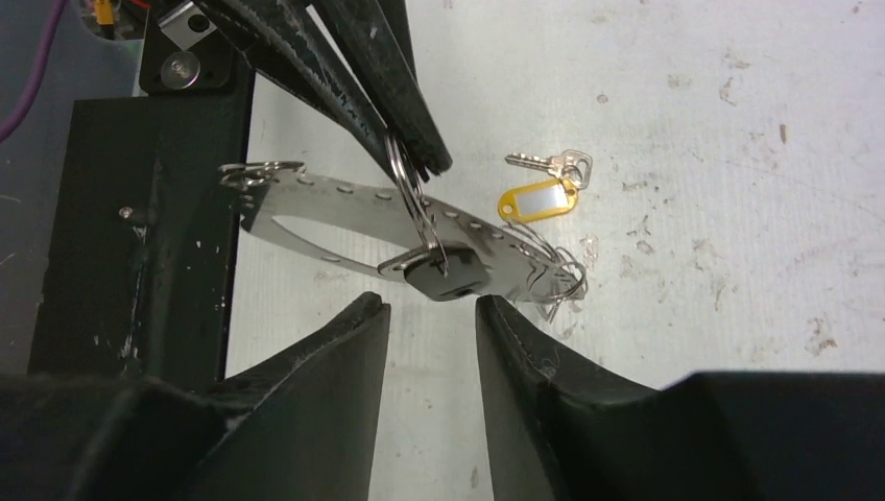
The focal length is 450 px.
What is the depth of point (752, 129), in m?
0.277
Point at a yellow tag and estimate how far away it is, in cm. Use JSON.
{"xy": [532, 203], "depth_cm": 28.2}
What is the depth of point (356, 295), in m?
0.284
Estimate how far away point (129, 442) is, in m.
0.034
